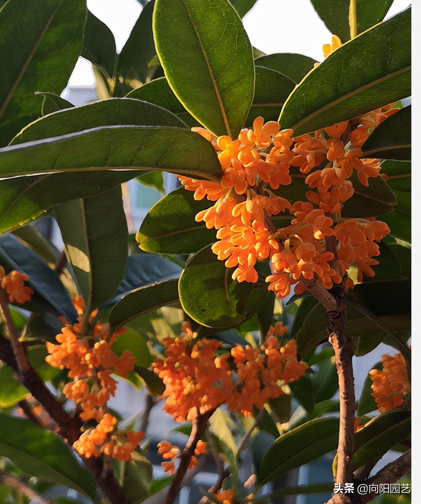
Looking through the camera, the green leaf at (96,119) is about 311 mm away.
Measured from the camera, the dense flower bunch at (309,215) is 315 mm away.
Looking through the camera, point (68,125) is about 306 mm away.
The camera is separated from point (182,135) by 305 mm.
